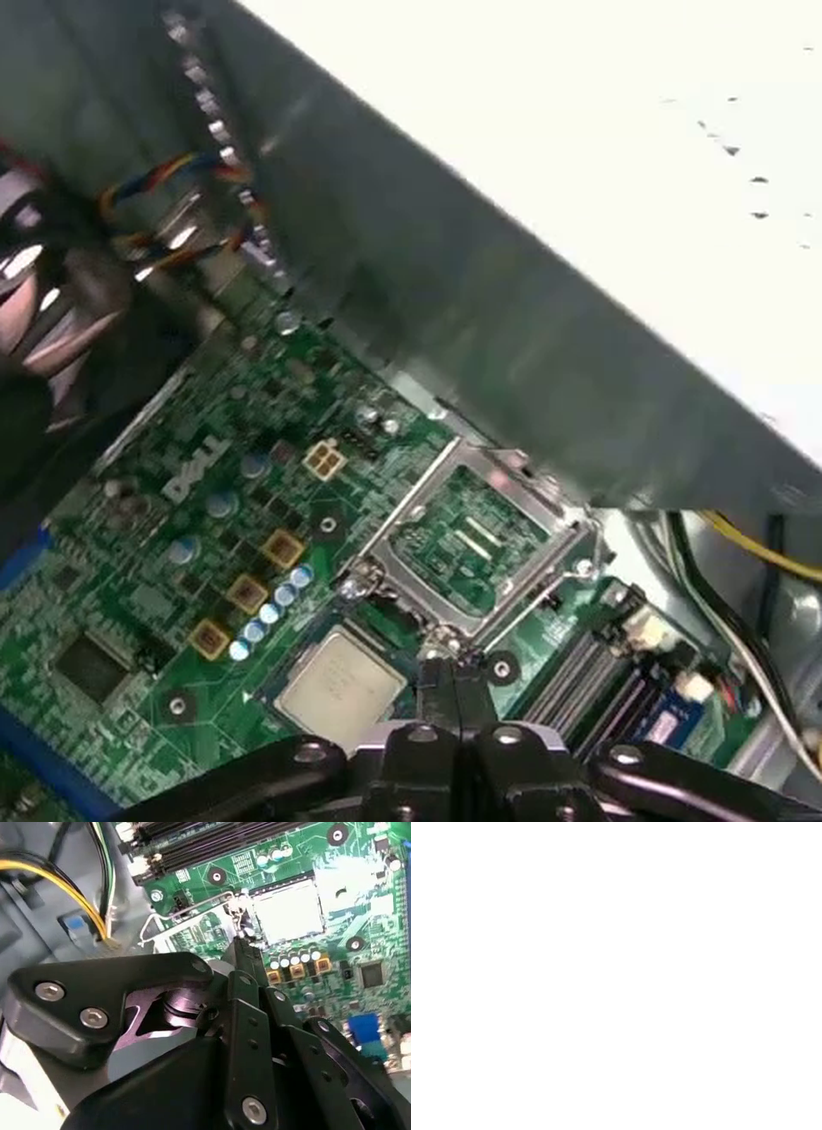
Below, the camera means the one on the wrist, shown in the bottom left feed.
Operator: Given 200 mm, is the spot at (337,1116) nearer the camera than that?
Robot: yes
Operator: distance from camera to the spot at (389,996) (mm)? Leave out the unit.
Robot: 230
Operator: So how far is the spot at (337,1116) from the spot at (389,996) (mm)? Leave out the unit.
Robot: 193
Operator: does the spot at (143,1082) sit closer to the lens than the spot at (26,950) does
Robot: yes
Operator: Need depth of the spot at (83,977) from the camera. Give it in mm. Leave out the unit.
Robot: 84
Operator: ok so the spot at (229,1035) and the spot at (405,924), which one is further away from the camera in this shot
Robot: spot at (405,924)
Operator: How far is the spot at (83,977) located from the spot at (26,950) (mm)? Leave out the unit.
Robot: 195
